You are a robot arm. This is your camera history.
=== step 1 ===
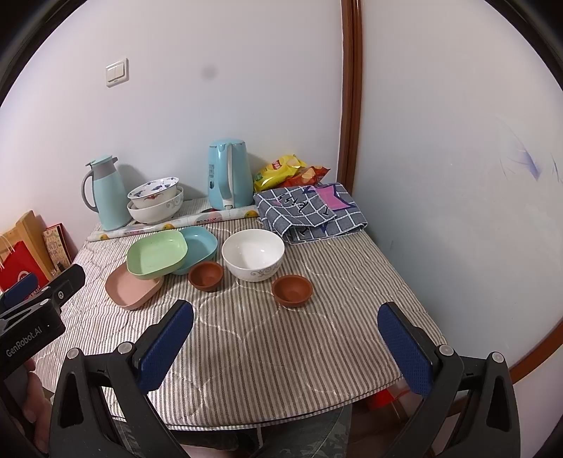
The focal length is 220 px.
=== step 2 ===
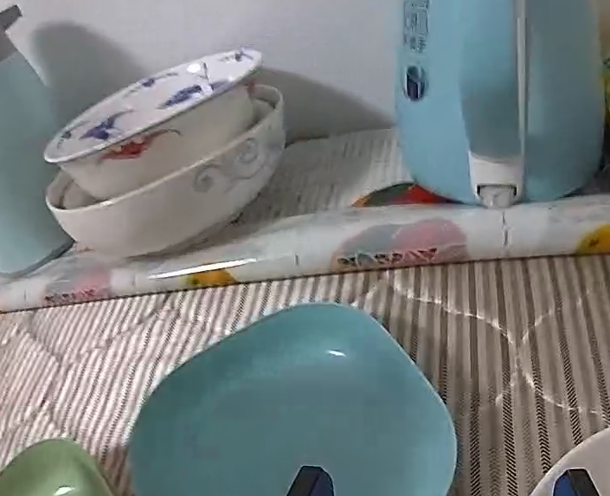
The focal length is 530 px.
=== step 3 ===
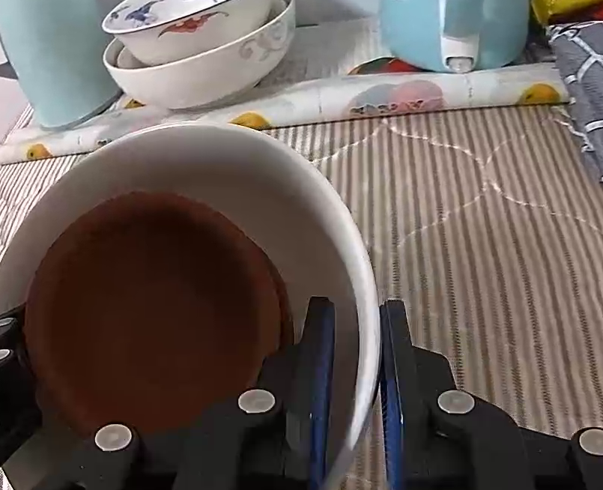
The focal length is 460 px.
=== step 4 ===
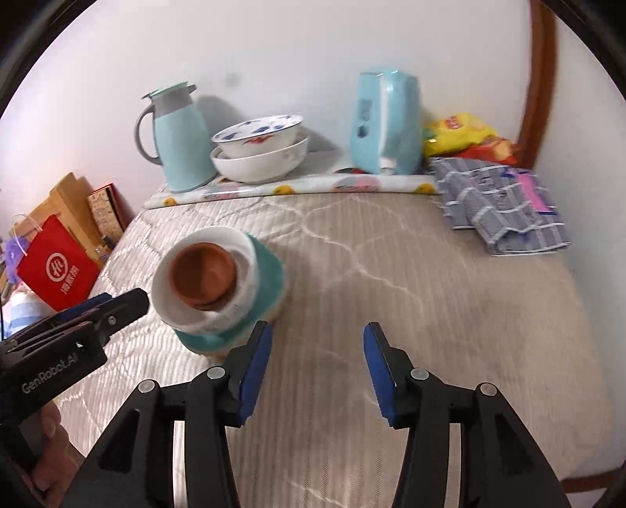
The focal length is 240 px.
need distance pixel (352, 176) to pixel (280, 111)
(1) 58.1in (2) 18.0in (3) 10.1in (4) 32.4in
3
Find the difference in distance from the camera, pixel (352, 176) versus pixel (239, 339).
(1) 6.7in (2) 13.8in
1
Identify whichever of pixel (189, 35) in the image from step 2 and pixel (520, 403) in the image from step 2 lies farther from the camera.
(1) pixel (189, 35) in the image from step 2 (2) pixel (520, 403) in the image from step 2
1
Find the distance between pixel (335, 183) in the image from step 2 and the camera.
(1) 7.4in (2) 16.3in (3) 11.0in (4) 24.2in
2
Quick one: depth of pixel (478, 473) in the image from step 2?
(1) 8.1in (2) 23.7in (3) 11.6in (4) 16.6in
1
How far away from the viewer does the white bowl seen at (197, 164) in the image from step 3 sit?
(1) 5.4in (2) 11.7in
1
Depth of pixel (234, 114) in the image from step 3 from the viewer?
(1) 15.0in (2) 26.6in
1
